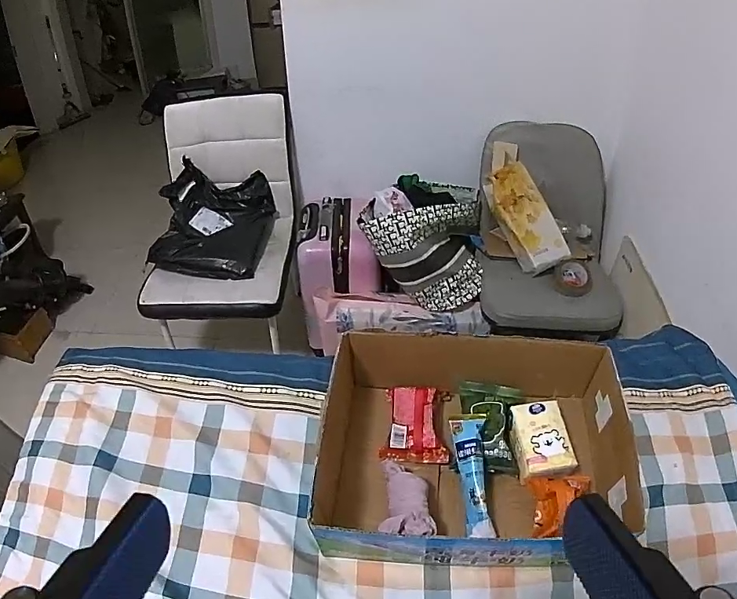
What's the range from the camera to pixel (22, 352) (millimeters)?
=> Roughly 1703 millimeters.
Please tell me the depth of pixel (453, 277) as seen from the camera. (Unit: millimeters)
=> Approximately 1321 millimeters.
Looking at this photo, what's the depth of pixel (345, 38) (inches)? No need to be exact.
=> Around 48 inches.
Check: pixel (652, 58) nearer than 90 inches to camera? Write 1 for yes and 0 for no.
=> 1
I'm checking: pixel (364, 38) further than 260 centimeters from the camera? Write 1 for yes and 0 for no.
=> 0
